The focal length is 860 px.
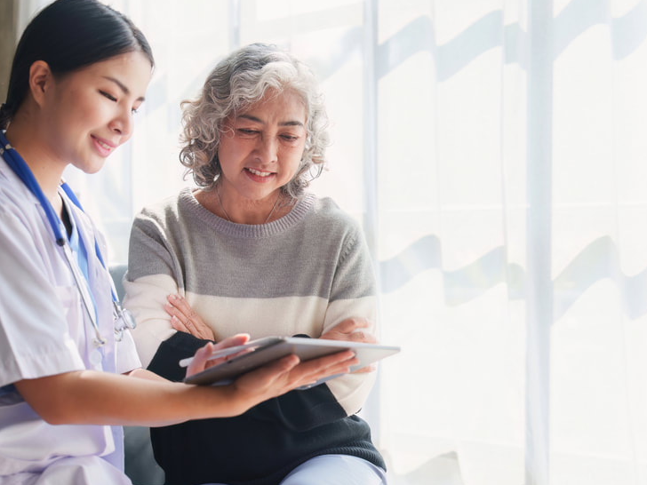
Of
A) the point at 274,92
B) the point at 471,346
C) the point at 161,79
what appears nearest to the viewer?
the point at 274,92

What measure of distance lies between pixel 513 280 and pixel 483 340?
173 millimetres

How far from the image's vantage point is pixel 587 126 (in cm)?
205

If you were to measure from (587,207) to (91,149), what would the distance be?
1.21 m

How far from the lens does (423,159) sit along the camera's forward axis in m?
2.34

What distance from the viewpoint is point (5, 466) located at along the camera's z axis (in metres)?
1.12

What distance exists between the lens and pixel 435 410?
2305mm

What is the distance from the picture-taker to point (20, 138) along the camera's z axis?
1.34 metres

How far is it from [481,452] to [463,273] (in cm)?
46

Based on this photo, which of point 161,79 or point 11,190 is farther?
point 161,79

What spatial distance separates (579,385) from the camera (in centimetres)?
205

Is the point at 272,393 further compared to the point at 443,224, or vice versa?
the point at 443,224

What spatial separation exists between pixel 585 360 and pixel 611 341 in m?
0.07

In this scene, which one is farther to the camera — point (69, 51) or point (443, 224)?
point (443, 224)

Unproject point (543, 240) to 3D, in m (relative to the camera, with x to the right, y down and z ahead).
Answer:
(0.52, -0.01, 2.09)

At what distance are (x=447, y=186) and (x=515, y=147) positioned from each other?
0.70ft

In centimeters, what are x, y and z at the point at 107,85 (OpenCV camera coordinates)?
(-34, -25, 133)

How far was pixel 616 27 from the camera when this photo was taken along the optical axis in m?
2.02

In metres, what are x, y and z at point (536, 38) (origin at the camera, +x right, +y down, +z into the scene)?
(0.51, -0.49, 2.12)

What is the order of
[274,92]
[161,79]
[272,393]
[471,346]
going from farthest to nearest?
[161,79] → [471,346] → [274,92] → [272,393]

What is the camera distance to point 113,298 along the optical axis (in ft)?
4.87

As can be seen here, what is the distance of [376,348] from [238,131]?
80 centimetres

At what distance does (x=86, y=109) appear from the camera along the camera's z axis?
131 cm
